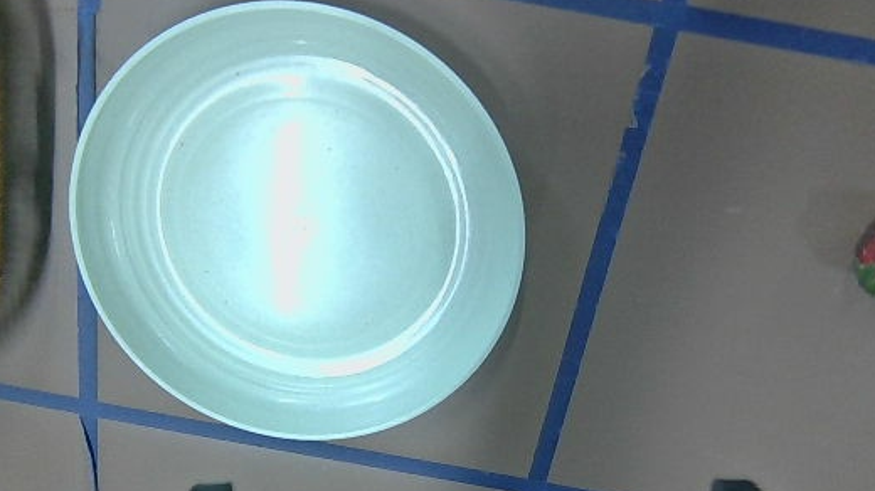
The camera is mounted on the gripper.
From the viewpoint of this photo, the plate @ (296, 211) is 356 mm away.
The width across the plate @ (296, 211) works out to 196 mm.
